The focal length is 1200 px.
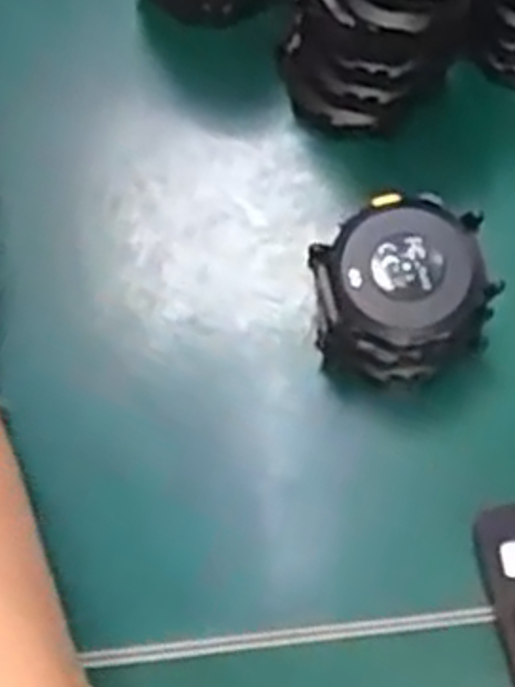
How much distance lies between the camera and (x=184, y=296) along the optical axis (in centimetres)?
41.2

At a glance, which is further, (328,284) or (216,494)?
(216,494)

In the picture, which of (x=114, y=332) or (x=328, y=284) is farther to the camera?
(x=114, y=332)

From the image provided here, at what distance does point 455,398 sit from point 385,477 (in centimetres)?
3.6

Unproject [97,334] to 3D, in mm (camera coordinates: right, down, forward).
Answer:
(-53, -3, 417)

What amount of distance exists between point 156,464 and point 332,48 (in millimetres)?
151

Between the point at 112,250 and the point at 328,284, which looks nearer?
the point at 328,284

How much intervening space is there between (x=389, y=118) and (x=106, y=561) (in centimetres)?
18.2

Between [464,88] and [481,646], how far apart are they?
0.652 feet

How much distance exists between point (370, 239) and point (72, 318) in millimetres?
109

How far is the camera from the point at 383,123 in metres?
0.424

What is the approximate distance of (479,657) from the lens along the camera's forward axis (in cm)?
36.8

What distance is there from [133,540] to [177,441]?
38 mm

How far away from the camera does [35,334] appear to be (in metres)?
0.421

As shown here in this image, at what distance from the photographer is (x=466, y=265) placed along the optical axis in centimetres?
37.0

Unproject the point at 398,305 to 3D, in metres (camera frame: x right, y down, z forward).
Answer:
(0.043, -0.011, 0.363)

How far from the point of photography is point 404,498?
39.8 centimetres

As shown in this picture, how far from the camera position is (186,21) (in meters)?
0.448

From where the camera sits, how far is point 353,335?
1.220 ft

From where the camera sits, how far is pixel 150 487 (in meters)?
0.418

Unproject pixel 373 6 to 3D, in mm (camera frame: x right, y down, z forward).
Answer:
(36, -102, 370)
